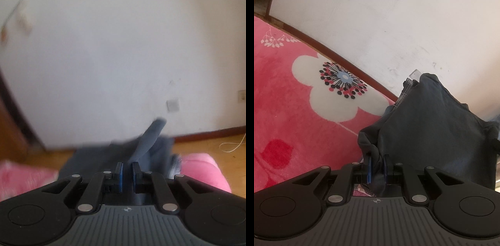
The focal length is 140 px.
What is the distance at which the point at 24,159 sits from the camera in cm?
198.7

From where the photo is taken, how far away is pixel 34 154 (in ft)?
6.356

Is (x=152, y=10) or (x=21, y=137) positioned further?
(x=21, y=137)

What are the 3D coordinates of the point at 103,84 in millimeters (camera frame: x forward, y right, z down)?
(970, -135, -260)

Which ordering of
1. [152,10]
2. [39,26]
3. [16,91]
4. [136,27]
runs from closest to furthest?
[152,10] < [136,27] < [39,26] < [16,91]

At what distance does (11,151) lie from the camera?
1856 millimetres

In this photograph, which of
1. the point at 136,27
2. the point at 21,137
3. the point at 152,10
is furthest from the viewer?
the point at 21,137

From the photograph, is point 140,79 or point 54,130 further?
point 54,130

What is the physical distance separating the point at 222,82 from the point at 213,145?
1.402 ft

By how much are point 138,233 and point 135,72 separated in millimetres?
886

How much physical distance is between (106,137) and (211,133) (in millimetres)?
845

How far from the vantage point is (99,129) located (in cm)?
122.2

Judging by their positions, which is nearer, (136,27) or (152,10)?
(152,10)

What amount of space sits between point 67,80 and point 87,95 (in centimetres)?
20.7

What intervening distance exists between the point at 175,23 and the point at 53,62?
88.4 cm

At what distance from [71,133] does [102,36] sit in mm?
942

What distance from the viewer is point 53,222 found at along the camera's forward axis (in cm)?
4.2

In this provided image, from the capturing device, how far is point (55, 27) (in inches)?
31.28

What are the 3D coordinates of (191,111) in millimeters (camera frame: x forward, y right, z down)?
(874, 445, -78)

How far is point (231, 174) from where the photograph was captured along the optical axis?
0.624m

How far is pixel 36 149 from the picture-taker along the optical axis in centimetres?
205.3

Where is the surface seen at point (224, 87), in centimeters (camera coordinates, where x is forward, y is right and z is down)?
(70.7, 60.4, -22.2)

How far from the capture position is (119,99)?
3.268ft
